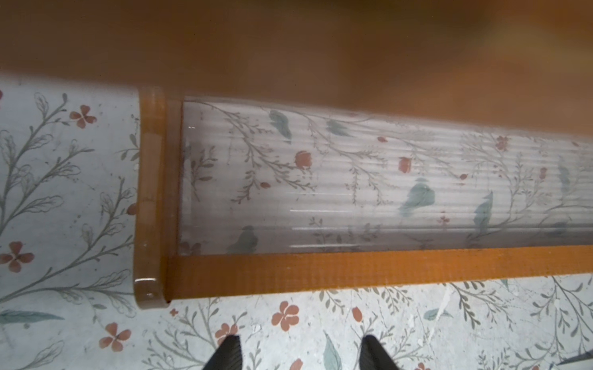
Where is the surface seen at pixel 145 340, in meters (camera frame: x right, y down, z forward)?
(-0.083, 0.080, 0.145)

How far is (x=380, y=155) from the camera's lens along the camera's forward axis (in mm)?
194

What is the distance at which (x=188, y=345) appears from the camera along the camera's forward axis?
14.9cm

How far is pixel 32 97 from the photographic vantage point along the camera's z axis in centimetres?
14.9

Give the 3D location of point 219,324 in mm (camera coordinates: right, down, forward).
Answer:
(-45, 77, 154)

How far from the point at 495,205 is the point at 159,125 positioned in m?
0.24

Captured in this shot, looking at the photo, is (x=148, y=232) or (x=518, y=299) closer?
(x=148, y=232)

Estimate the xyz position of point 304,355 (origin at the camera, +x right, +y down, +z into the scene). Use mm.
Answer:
(5, 100, 163)

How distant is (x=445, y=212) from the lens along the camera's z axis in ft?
0.66

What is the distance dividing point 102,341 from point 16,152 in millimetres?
104

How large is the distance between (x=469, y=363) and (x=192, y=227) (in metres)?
0.21

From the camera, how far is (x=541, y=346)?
0.21 m

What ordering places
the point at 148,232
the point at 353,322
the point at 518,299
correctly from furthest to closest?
1. the point at 518,299
2. the point at 353,322
3. the point at 148,232

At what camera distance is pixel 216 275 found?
0.14 m

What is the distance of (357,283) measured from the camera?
0.498 ft

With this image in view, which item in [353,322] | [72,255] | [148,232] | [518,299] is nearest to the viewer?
[148,232]

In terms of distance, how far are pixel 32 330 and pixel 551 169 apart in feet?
1.24

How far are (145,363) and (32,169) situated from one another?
0.377ft

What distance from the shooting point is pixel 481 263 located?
175 millimetres

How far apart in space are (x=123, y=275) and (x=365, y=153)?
0.545 ft

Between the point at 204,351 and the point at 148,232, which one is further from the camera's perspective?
the point at 204,351

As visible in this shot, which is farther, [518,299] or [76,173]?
[518,299]

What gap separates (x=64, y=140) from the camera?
5.89 inches
